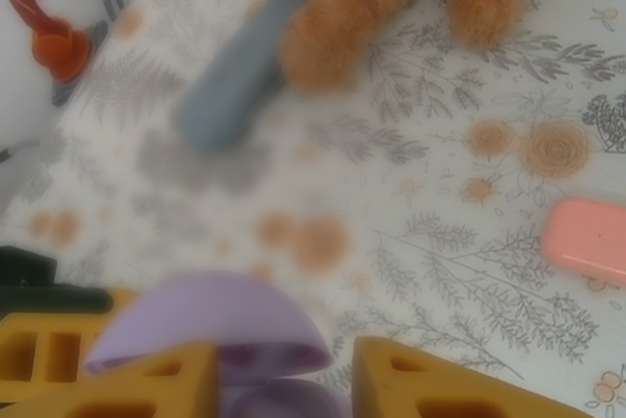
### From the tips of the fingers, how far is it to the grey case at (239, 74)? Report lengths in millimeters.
~389mm

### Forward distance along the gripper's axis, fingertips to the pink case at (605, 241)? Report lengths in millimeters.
~188mm

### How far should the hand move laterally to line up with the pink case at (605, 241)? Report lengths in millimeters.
right: 181mm

